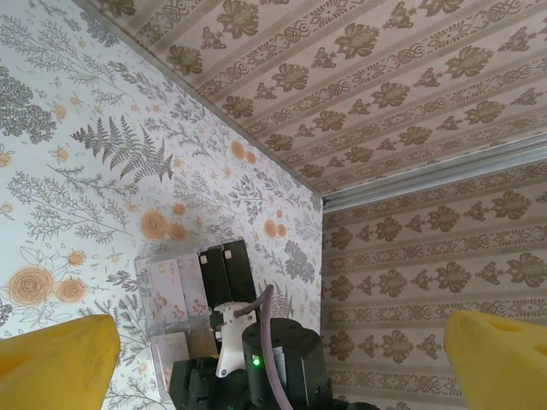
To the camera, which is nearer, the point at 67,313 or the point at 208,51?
the point at 67,313

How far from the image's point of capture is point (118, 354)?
0.094m

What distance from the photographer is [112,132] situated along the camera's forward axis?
0.481 metres

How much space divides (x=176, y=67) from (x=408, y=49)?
0.412 meters

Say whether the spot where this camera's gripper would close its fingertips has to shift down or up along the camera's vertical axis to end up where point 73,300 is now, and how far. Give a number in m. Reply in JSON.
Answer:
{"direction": "down", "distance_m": 0.078}

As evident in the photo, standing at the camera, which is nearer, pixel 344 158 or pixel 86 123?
pixel 86 123

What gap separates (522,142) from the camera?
2.350ft

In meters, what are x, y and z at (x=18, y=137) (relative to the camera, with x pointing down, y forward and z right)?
(-0.079, 0.385, -0.302)

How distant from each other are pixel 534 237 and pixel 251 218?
1.851 feet

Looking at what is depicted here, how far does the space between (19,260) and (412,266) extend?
73.7 cm

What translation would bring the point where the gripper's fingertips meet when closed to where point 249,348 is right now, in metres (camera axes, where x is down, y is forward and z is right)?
(0.090, 0.193, -0.025)

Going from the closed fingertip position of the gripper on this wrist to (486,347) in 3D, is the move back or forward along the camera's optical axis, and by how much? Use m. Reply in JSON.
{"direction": "back", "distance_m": 0.017}

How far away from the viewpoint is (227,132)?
2.252 ft

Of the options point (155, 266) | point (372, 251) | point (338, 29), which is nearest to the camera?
point (155, 266)

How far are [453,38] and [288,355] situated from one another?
540mm

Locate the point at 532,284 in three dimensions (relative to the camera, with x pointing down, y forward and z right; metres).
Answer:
(0.148, 0.621, 0.484)

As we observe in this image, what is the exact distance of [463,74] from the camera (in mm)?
585

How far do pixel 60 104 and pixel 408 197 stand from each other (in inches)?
30.18

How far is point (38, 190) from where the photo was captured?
389 millimetres

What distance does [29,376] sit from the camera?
0.205ft

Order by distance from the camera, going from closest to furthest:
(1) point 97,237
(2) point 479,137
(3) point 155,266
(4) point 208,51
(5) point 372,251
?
(1) point 97,237
(3) point 155,266
(4) point 208,51
(2) point 479,137
(5) point 372,251

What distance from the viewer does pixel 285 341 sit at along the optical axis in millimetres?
290

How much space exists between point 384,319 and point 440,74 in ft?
1.735

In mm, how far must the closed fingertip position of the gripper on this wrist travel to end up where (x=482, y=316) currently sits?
52

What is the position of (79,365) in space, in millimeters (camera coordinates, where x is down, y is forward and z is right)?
(37, 77, -46)

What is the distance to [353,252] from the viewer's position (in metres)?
0.893

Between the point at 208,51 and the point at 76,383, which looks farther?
the point at 208,51
